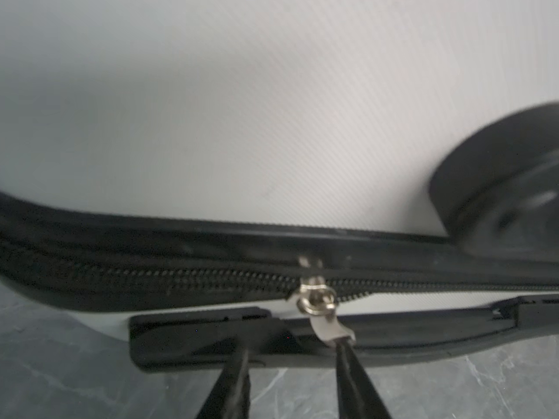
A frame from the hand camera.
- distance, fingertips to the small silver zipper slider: 2.0 cm.
